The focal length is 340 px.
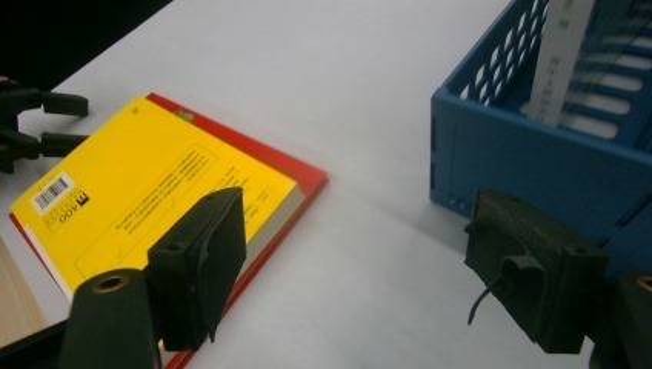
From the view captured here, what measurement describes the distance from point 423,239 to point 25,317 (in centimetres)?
32.0

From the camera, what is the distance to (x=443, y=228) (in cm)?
20.5

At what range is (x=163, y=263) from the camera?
6.5cm

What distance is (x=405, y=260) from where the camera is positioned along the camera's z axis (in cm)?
20.1

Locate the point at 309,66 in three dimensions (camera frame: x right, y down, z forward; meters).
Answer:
(-0.016, -0.117, 0.330)

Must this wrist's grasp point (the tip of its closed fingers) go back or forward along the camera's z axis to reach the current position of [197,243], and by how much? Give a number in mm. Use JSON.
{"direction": "back", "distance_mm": 44}

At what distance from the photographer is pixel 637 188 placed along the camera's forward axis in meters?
0.12

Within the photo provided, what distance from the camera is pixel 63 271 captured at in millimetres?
226

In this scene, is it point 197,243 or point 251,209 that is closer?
point 197,243

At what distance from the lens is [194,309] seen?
2.66 inches

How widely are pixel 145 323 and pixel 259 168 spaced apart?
0.592ft

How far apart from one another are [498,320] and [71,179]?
1.086 feet

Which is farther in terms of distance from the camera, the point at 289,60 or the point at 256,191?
the point at 289,60

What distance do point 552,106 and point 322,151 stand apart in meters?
0.15

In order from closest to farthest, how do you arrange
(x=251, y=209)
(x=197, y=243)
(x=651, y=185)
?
(x=197, y=243) < (x=651, y=185) < (x=251, y=209)

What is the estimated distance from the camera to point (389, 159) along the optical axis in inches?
9.60

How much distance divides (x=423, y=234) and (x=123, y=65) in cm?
44.0

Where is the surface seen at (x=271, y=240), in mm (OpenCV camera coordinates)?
(-35, 36, 218)

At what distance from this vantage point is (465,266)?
0.623 feet

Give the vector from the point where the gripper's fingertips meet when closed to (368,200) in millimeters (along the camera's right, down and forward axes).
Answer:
(20, 4, 117)

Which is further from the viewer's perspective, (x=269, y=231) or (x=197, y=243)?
(x=269, y=231)

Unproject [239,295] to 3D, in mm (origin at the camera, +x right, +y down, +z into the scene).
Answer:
(-56, 72, 215)

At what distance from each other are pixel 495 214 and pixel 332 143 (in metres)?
0.19

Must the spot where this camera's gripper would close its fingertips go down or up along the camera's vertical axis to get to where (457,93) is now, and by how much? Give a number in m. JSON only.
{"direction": "up", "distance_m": 0.052}

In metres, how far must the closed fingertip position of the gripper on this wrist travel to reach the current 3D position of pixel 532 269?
0.06

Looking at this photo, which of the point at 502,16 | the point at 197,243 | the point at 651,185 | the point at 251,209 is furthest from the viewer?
the point at 251,209

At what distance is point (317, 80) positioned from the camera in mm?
315
